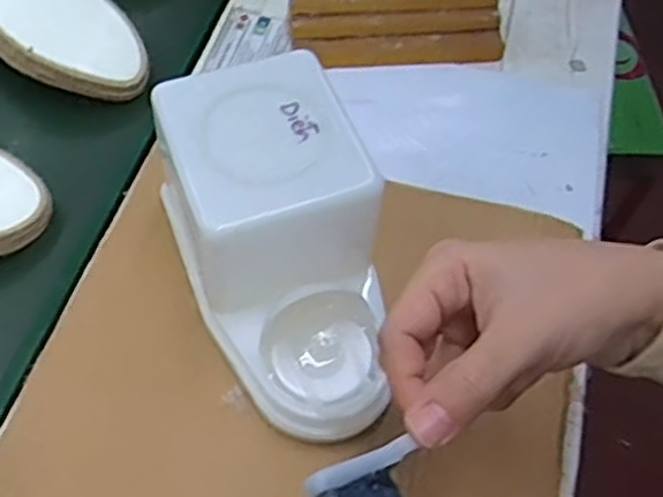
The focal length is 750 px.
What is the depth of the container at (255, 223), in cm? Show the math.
Edge pixels: (230, 66), (356, 435)
Real size: about 21.1 cm
Size in the image = sqrt((356 - 230)^2 + (435 - 66)^2) = 390 px
Distance = focal length * real size / size in the image = 750 * 21.1 / 390 = 40.6 cm
